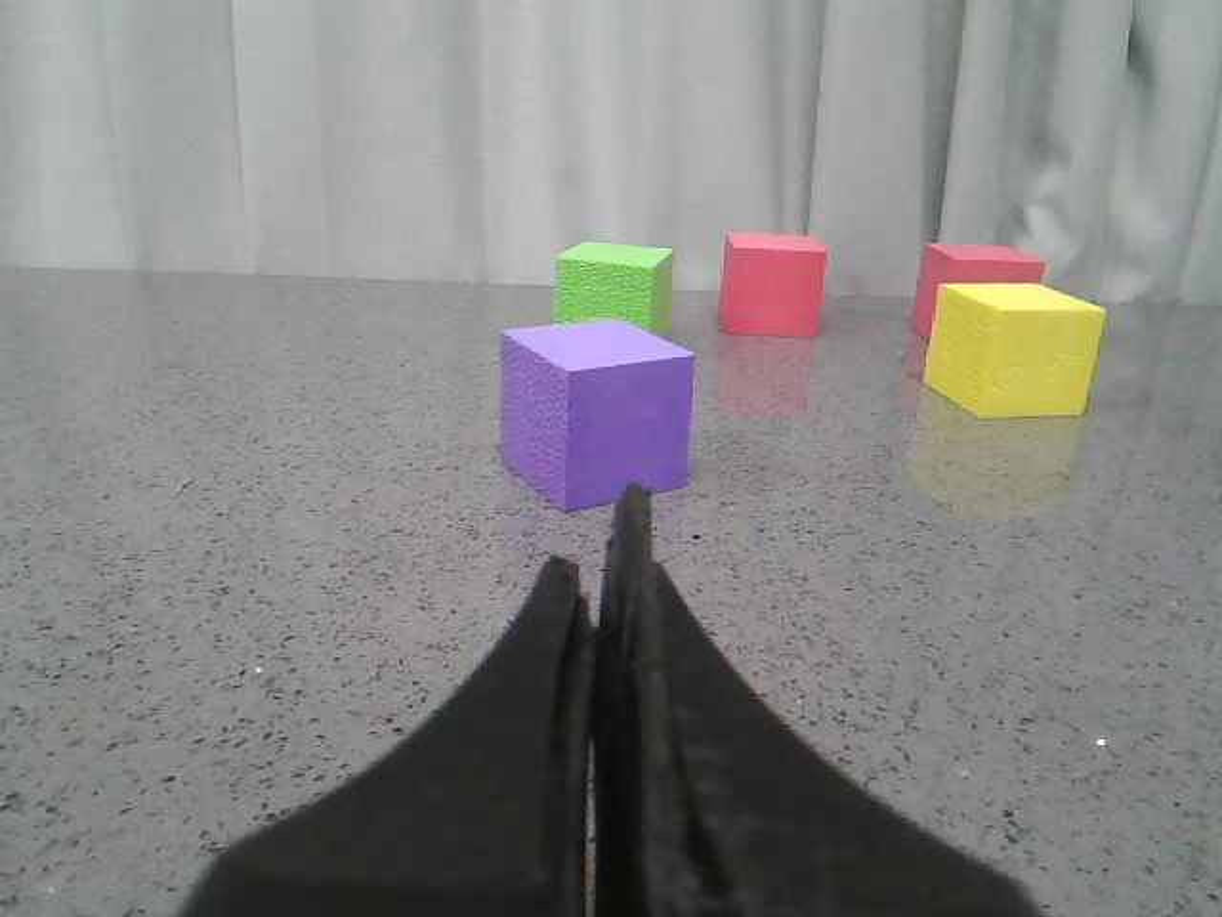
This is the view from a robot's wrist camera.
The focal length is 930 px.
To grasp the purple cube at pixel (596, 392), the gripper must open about 8.1cm.
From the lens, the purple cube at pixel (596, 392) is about 35.9cm away.
